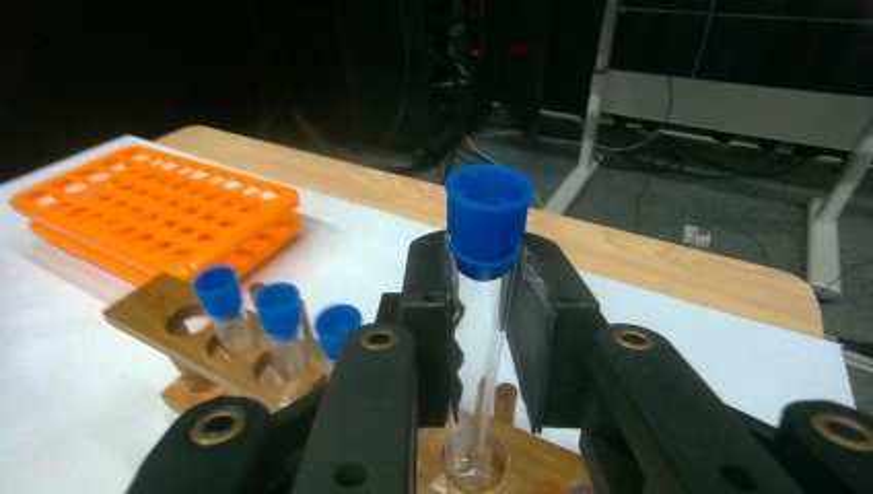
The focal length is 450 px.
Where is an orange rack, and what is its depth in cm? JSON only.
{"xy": [149, 210], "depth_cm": 36.7}
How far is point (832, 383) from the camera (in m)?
0.27
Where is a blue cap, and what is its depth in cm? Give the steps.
Pixel: (489, 190)
Opposite edges: (489, 165), (489, 278)
Apparent size = 278 - 165 = 113 px
Real size ≈ 1.9 cm
Depth = focal length * real size / apparent size = 450 * 1.9 / 113 = 7.6 cm
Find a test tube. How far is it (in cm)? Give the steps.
Pixel: (217, 283)
Opposite edges: (208, 316), (241, 305)
Apparent size = sqrt((241 - 208)^2 + (316 - 305)^2) = 35 px
Real size ≈ 1.3 cm
Depth = focal length * real size / apparent size = 450 * 1.3 / 35 = 16.7 cm
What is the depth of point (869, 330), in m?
1.09
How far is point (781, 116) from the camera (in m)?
1.34
